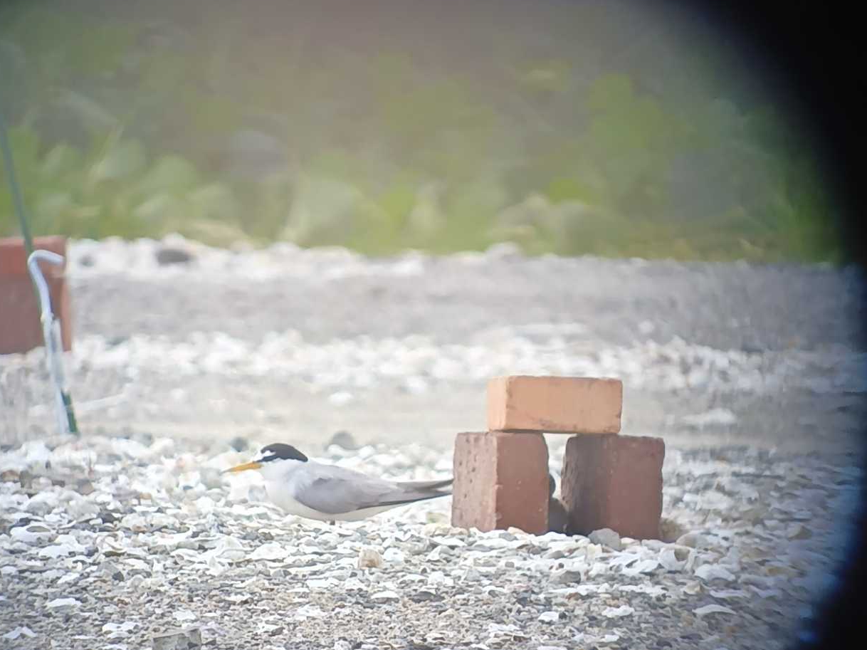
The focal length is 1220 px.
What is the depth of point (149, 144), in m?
1.484
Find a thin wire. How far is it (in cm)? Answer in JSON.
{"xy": [18, 205], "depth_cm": 146.8}
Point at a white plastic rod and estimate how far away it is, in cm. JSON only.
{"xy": [50, 338], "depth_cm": 148.3}
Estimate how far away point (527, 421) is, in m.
1.213
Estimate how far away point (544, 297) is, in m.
1.677
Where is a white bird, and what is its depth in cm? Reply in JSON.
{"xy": [332, 487], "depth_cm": 125.6}
